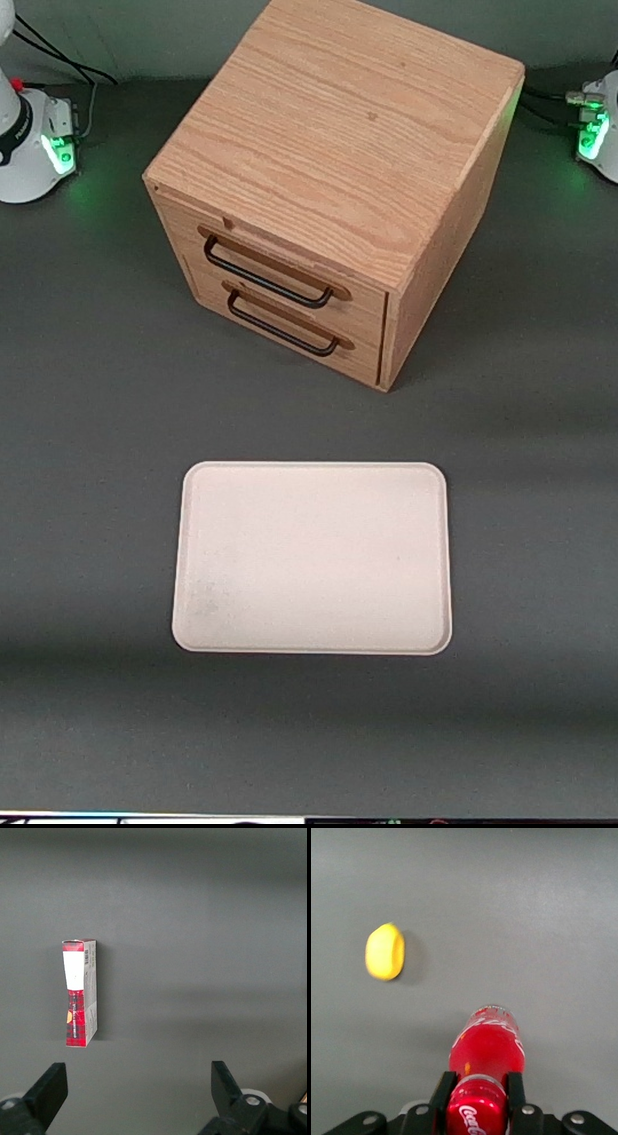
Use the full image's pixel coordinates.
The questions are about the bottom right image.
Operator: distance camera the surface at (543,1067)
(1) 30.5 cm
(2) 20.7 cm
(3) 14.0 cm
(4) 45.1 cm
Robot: 4
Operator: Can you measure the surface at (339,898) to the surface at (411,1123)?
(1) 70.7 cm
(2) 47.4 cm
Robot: 2
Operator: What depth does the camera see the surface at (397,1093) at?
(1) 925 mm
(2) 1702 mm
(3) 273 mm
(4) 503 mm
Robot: 4
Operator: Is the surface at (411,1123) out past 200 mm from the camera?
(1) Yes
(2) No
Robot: 2
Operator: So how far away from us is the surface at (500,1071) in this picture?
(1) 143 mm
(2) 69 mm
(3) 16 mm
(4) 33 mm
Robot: 1
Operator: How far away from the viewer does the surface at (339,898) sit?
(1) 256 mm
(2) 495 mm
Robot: 2
